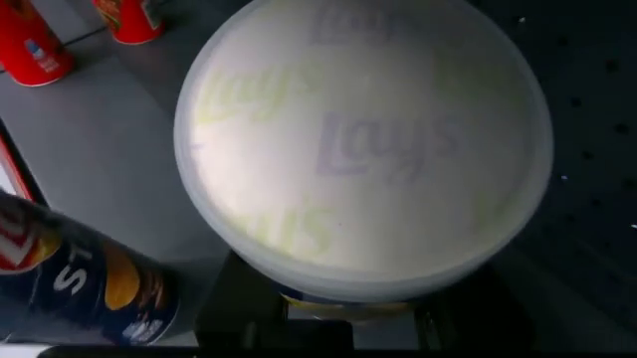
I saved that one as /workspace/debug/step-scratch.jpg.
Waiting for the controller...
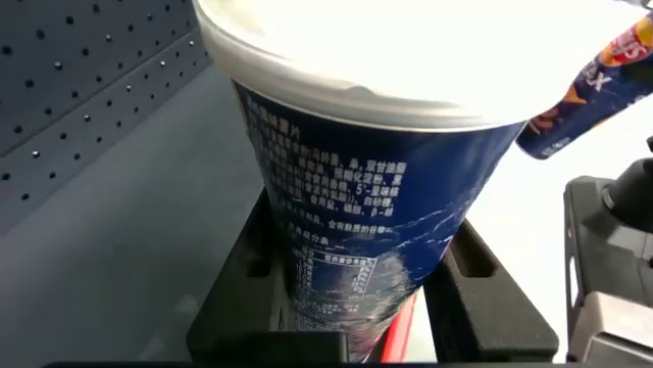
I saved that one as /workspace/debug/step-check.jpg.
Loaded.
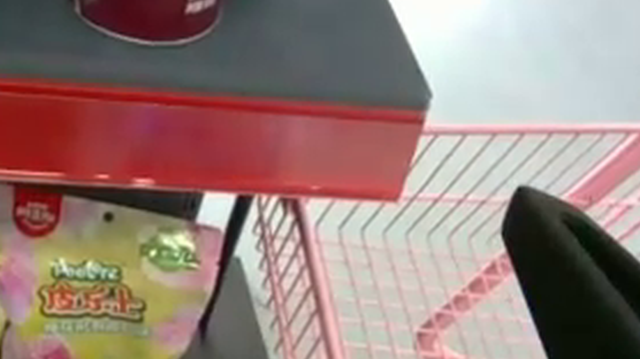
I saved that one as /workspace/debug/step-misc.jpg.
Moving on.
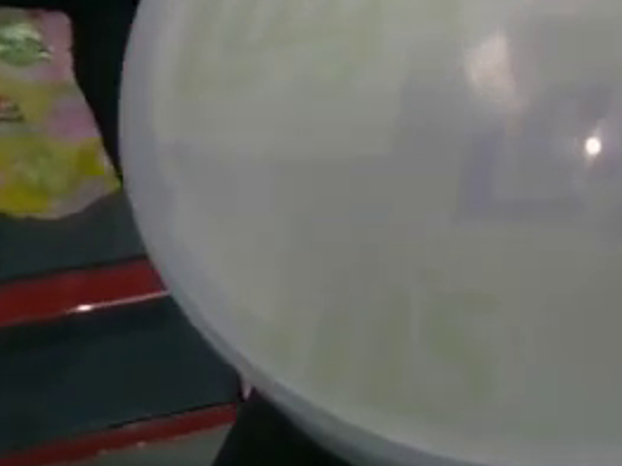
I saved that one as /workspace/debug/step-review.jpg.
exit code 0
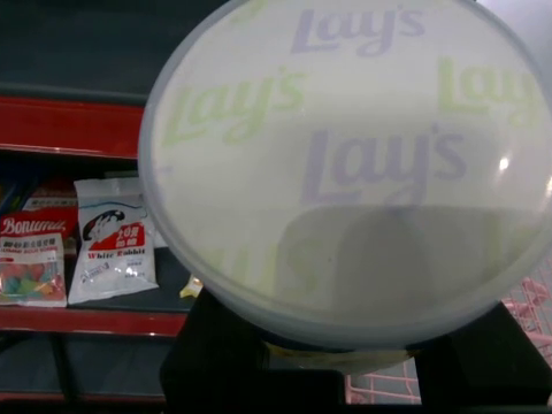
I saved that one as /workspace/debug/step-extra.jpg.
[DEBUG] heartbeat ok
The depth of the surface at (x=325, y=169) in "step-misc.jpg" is 0.329 metres.
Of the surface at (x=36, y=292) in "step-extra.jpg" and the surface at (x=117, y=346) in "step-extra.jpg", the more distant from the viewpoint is the surface at (x=117, y=346) in "step-extra.jpg".
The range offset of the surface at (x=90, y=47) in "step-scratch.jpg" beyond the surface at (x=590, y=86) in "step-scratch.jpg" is 0.235 metres.
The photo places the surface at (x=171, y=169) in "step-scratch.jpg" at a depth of 0.319 metres.
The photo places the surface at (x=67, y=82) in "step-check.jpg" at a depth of 0.274 metres.
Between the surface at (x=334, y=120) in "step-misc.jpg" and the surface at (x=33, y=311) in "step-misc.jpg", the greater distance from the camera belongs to the surface at (x=33, y=311) in "step-misc.jpg".
